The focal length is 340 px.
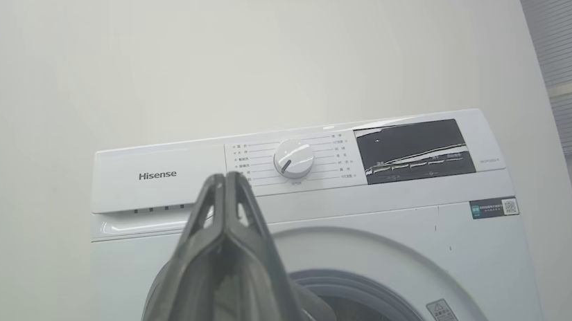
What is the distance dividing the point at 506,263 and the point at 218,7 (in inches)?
44.88

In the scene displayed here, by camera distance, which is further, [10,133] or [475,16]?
[475,16]

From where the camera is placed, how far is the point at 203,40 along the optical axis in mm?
1184

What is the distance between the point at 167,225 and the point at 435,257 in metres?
0.371

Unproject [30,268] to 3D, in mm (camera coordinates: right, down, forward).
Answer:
(-798, 343, 944)

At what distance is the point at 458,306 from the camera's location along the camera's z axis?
50.1 cm

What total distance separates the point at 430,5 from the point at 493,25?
225mm

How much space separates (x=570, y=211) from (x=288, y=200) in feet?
3.652

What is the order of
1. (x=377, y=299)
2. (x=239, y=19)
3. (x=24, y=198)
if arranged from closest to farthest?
1. (x=377, y=299)
2. (x=24, y=198)
3. (x=239, y=19)

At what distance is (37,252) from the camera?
0.957 meters

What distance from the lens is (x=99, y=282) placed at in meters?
0.434

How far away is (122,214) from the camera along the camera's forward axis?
0.462 metres

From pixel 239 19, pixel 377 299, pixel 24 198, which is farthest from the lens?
pixel 239 19

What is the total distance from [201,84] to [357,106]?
53.3 centimetres

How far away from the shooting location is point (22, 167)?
1.006 m

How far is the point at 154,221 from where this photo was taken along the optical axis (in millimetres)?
463

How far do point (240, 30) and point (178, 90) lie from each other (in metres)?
0.312

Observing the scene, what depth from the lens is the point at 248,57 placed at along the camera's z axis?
118.7cm

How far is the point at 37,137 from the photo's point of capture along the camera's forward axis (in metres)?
1.035

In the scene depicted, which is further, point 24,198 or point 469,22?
point 469,22

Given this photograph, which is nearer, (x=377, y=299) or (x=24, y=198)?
(x=377, y=299)

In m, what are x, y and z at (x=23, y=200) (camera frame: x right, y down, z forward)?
(-0.851, 0.133, 0.983)

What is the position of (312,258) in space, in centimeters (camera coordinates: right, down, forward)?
(3.5, 13.8, 48.9)
